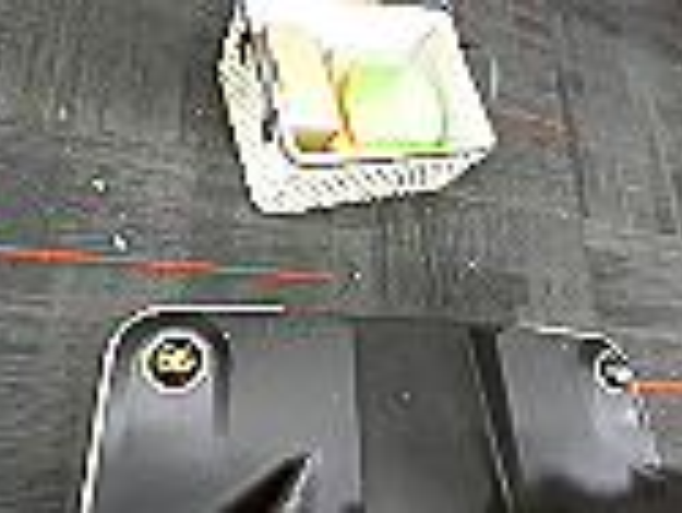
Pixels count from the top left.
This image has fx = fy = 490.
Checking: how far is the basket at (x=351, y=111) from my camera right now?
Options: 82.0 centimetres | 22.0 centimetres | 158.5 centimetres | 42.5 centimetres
82.0 centimetres
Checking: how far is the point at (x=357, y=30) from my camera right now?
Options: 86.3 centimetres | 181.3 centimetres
86.3 centimetres
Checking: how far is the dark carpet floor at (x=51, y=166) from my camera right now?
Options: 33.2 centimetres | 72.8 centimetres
72.8 centimetres
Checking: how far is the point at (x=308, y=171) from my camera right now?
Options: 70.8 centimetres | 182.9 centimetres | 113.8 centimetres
70.8 centimetres
